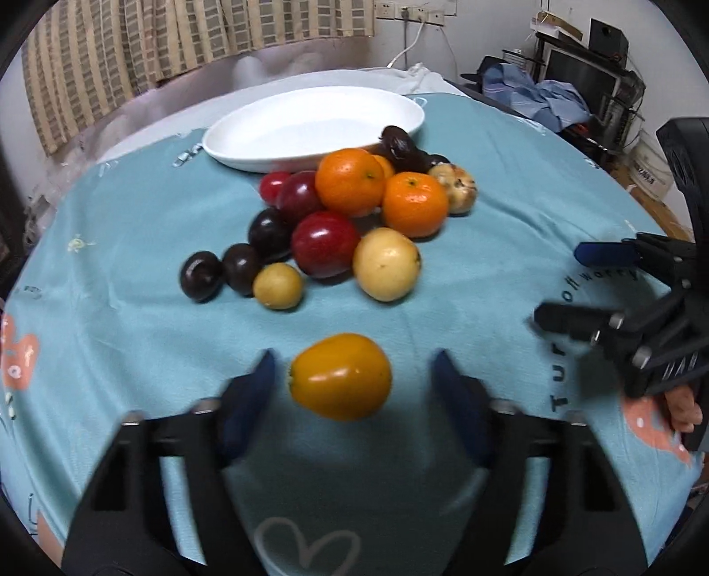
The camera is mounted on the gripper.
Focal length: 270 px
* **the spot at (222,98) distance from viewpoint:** 47.0 centimeters
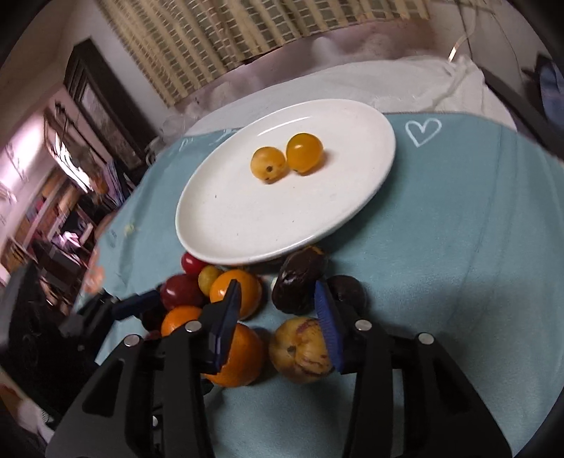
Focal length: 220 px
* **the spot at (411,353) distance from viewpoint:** 6.2 centimeters
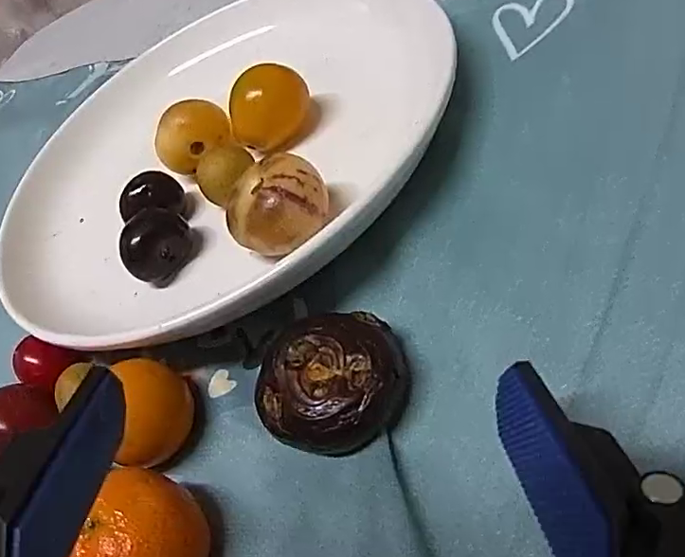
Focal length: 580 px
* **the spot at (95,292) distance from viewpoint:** 25.7 centimeters
